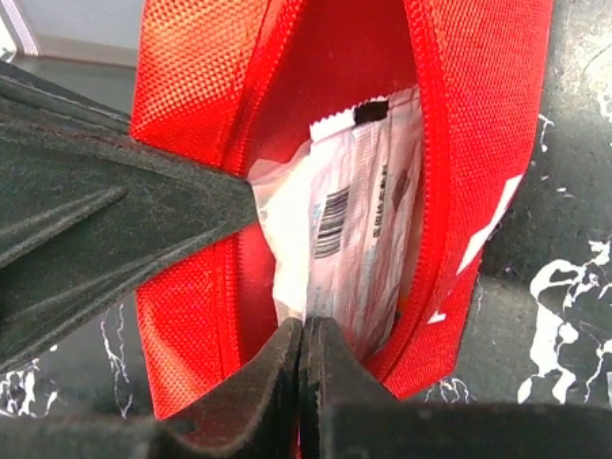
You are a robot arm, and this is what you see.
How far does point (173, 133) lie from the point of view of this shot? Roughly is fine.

5 in

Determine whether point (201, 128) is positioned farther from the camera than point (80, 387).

No

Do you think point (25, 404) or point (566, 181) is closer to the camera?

Point (566, 181)

